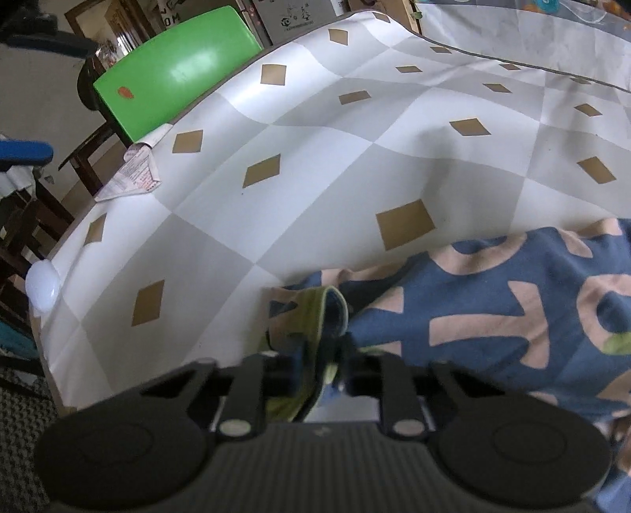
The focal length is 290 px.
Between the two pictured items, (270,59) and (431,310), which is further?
(270,59)

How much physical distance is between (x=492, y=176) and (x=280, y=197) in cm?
20.2

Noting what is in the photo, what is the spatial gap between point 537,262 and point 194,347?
0.252 m

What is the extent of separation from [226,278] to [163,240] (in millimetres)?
125

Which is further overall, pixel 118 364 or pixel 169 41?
pixel 169 41

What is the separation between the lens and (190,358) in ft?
0.702

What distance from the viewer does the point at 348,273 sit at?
20.7cm

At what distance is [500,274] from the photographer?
143mm

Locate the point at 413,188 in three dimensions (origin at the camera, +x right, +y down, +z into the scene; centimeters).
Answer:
(8.4, -7.7, 25.3)

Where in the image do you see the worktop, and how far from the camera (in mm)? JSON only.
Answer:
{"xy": [316, 166], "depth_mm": 295}

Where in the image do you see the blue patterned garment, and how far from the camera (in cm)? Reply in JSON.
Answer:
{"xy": [493, 316], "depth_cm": 13.5}

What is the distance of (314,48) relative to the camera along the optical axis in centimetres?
43.8

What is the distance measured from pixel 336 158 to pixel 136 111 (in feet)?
1.114

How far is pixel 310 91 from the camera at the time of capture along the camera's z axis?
0.428m

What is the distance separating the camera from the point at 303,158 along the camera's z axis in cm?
30.7

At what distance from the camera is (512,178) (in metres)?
0.212

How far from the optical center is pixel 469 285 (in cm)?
14.6

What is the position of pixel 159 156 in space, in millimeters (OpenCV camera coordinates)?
(-235, -168, 356)

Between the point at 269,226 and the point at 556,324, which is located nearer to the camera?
the point at 556,324
